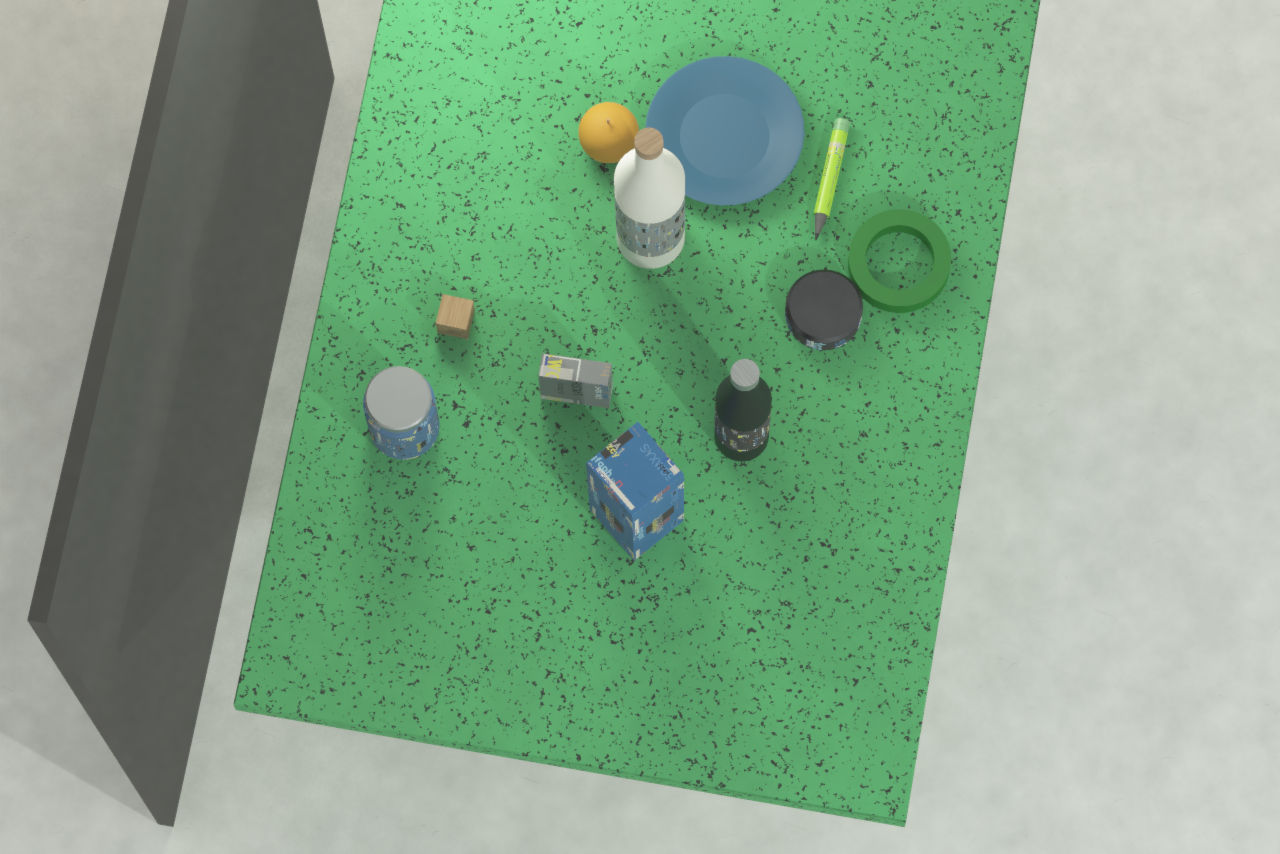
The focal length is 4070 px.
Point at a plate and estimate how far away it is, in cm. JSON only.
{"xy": [729, 128], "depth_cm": 455.4}
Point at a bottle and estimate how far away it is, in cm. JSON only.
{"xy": [650, 202], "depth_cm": 432.2}
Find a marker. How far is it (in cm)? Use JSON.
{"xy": [830, 173], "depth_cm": 452.4}
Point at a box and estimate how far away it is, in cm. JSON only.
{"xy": [575, 380], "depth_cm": 438.9}
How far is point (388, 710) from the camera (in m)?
4.372
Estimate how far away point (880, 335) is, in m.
4.488
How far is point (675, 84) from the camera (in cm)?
455.5
